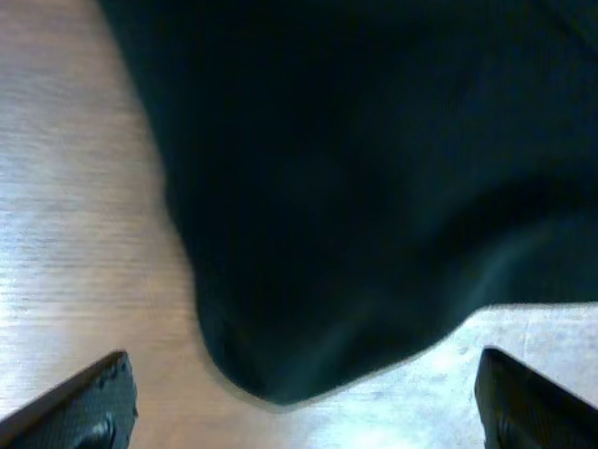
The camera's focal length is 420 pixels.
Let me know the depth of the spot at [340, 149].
4.0 inches

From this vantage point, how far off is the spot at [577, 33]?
3.7 inches

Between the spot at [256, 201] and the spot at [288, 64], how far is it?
1.3 inches

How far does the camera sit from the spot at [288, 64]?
3.6 inches

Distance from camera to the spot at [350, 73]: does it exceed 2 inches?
yep

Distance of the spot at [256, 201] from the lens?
4.2 inches

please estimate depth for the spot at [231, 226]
4.3 inches

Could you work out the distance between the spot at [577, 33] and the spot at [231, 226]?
3.7 inches

